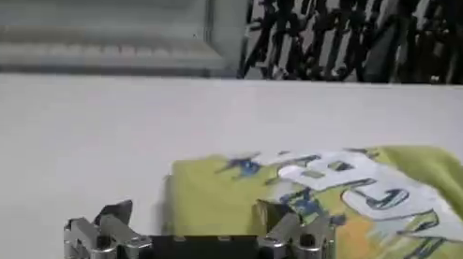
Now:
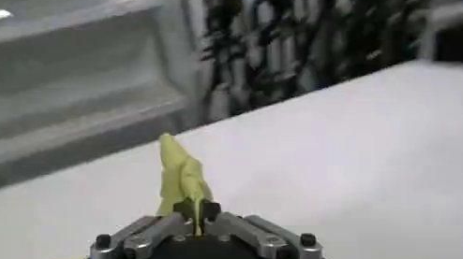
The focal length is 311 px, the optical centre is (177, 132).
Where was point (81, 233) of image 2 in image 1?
[77, 133]
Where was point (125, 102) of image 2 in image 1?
[157, 46]
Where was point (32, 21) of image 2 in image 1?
out of view
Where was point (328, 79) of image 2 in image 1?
hidden
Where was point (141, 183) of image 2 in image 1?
[158, 109]
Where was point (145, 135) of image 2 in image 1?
hidden
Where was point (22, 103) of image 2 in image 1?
[53, 16]
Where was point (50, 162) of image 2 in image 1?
hidden
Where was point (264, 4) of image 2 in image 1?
out of view
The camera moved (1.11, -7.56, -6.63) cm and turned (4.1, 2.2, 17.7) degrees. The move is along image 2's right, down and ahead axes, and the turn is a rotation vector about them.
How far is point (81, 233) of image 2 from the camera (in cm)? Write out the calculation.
Match in image 1: (77, 133)
Lens distortion: small
Without the rotation = (77, 133) rotated by (-4.1, -2.2, -17.7) degrees = (72, 188)
Parallax in y = 188 - 233 = -45 px
Pixels from centre = 188 - 132 = 56 px
Depth = (focal length * move down - pixels from centre * move ahead) / parallax = (311 * (-7.56) - 56 * (-6.63)) / (-45) = (-2351.16 - (-371.28)) / (-45) = -1979.88 / (-45) = 44.0 cm
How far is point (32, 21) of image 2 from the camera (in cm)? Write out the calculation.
Match in image 1: out of view, so can't triangulate
Depth ≈ 95.5 cm
